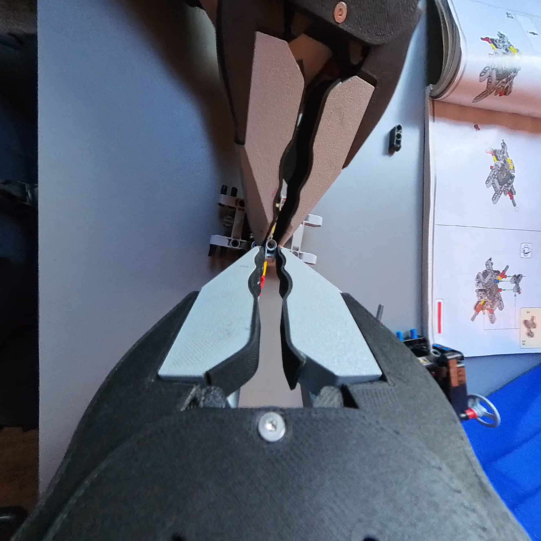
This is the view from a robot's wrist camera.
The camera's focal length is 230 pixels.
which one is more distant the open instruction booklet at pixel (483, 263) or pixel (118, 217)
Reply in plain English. Looks like the open instruction booklet at pixel (483, 263).
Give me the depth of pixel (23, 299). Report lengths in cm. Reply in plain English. The depth is 21.3cm.
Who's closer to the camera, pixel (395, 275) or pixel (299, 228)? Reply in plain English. Pixel (299, 228) is closer.
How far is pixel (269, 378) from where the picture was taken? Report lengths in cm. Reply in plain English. I'd estimate 19.8cm.
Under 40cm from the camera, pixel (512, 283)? yep
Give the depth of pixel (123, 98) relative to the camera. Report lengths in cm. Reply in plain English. 17.7cm from the camera.
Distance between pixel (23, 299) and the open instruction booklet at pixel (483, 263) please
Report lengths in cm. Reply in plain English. approx 45.5cm
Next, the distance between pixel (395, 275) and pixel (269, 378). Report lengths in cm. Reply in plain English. 15.4cm
